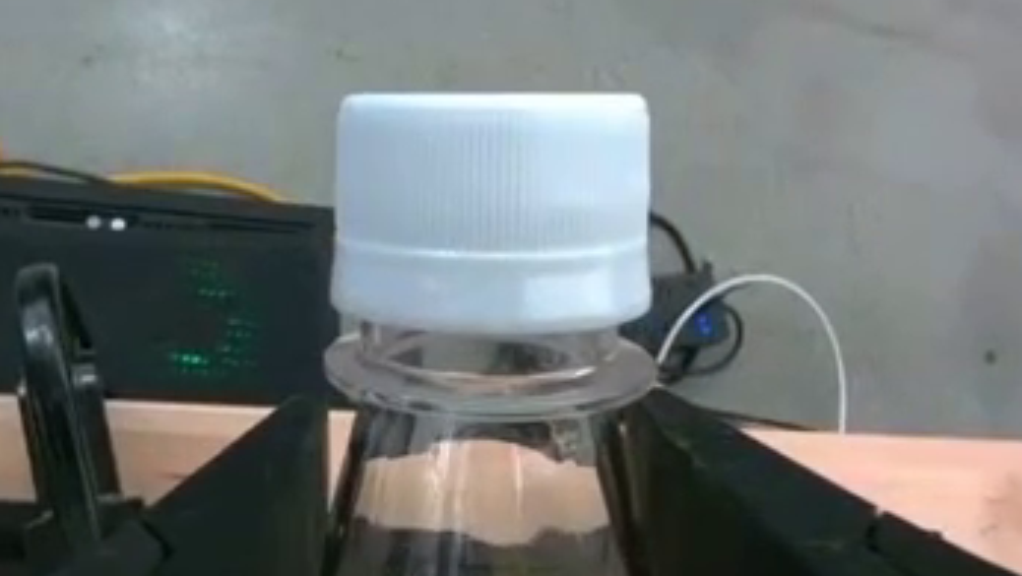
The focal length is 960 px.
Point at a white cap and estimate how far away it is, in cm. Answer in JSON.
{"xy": [491, 181], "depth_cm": 9.7}
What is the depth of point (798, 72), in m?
1.375
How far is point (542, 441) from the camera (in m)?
0.101
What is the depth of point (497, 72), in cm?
126.9
